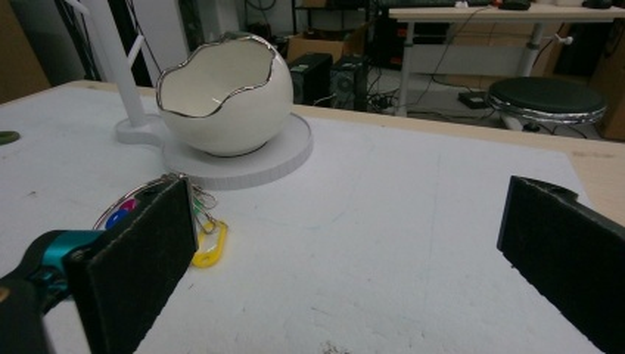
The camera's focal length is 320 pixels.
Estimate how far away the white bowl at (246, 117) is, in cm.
30.0
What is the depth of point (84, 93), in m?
0.555
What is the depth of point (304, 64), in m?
1.721
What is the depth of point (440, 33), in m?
1.957
